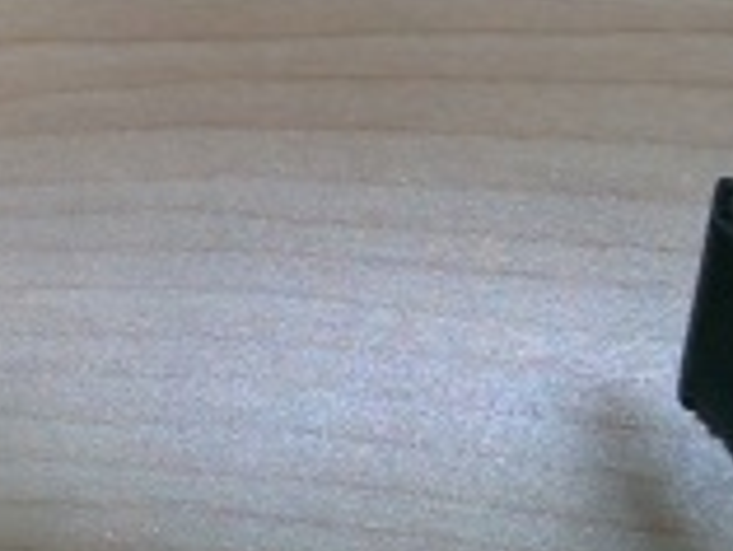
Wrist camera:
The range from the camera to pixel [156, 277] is 0.133 m.
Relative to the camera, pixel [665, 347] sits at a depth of 0.131 m.
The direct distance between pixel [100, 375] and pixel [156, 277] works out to 0.015 m.
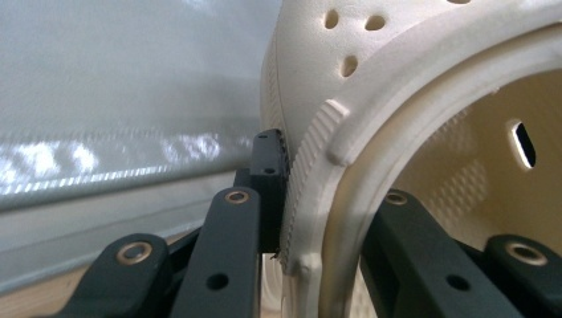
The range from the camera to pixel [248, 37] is 0.541 m.
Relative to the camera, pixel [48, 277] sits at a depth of 0.227 m.
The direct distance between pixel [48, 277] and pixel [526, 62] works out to 0.312 m.
